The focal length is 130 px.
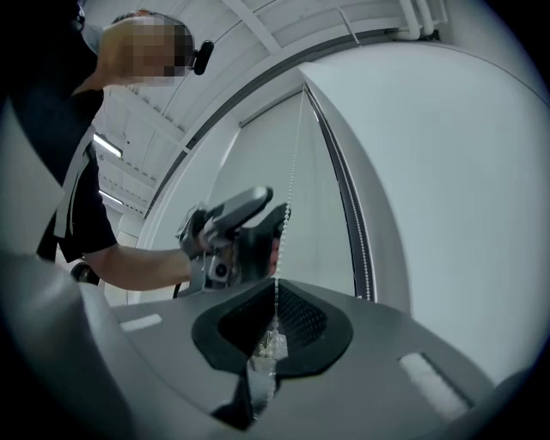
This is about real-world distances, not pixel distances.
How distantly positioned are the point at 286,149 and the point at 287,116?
369mm

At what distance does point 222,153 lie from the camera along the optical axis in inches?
34.26

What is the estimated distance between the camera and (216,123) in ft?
4.09

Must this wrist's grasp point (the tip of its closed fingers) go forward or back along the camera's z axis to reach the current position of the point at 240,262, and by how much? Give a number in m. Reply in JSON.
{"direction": "forward", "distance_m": 0.074}

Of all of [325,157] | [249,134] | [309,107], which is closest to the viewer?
[325,157]

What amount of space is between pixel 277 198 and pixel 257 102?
111.4 centimetres

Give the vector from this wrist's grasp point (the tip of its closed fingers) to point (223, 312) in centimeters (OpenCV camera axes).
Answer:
(-2.2, -0.4, -5.0)

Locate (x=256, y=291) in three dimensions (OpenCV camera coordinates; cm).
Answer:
(-1.6, 5.1, 8.4)

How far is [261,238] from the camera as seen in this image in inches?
7.22

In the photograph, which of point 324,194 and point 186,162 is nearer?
point 324,194

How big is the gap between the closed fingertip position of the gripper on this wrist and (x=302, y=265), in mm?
206

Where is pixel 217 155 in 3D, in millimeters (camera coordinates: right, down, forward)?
(-442, -462, 834)

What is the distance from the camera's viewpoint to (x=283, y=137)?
58.3 centimetres

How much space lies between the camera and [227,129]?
953 mm

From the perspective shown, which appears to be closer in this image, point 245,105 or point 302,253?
point 302,253

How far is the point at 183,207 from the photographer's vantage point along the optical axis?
580mm

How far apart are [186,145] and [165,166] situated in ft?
2.35

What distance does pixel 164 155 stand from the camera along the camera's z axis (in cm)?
163.3

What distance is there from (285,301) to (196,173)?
0.84 meters

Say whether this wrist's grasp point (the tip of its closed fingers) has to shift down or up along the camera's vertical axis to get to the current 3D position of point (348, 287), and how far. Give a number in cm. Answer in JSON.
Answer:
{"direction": "down", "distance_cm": 8.3}

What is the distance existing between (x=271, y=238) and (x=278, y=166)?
0.40 m

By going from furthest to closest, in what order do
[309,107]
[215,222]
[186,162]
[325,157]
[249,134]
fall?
[186,162]
[249,134]
[309,107]
[325,157]
[215,222]

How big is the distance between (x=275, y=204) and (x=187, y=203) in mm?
510

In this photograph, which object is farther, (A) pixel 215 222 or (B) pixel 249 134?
(B) pixel 249 134

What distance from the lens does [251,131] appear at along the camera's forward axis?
2.860 ft

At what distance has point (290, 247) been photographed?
1.080 feet

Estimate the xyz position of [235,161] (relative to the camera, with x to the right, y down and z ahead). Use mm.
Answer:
(-282, -377, 769)
